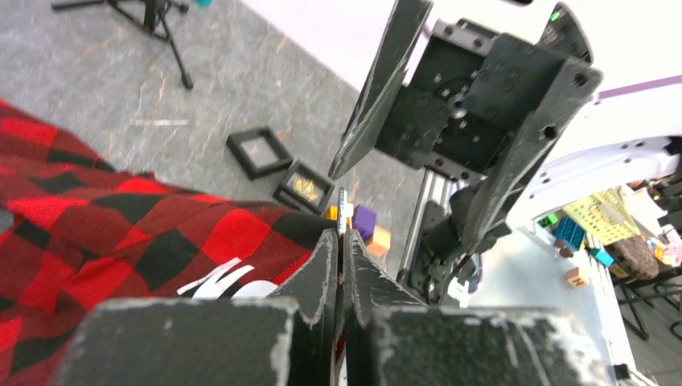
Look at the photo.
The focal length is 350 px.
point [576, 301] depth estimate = 74.4 cm
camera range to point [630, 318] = 260.0 cm
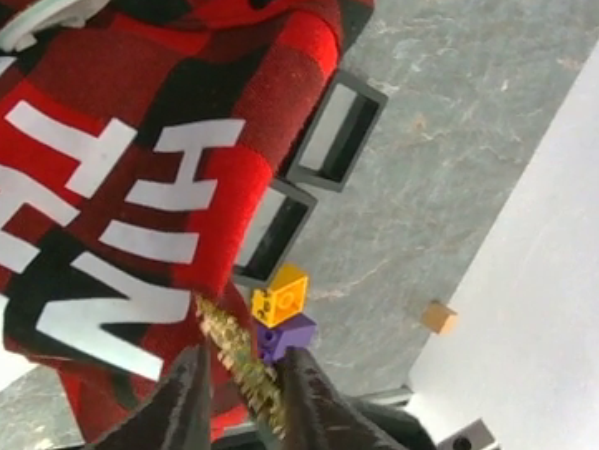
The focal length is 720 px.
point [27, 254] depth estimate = 19.2 cm
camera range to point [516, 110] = 67.4 cm
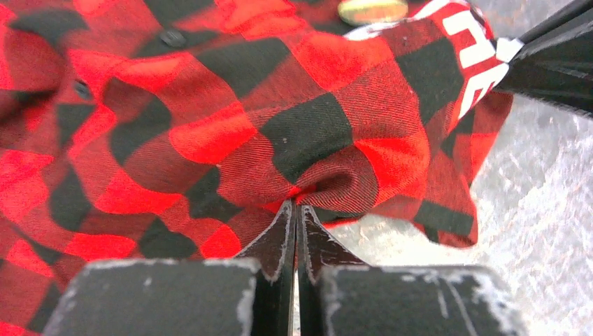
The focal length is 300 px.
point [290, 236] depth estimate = 10.0 cm
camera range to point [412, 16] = 17.3 cm
